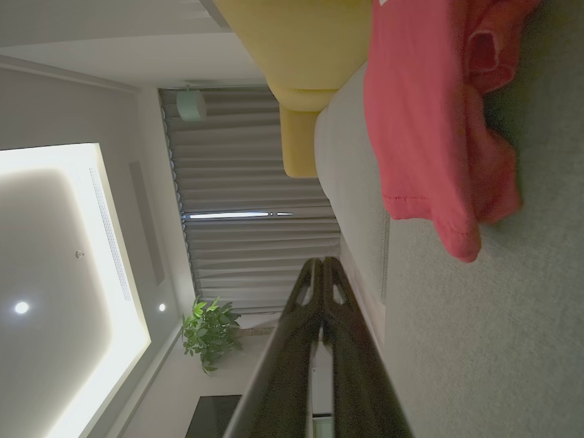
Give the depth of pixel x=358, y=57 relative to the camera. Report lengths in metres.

0.79 meters

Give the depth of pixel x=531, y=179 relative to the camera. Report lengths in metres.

0.14 meters

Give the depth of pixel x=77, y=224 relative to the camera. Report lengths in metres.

2.77 meters

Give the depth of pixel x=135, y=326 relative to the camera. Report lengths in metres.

3.36 meters

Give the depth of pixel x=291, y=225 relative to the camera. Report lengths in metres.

3.96 meters

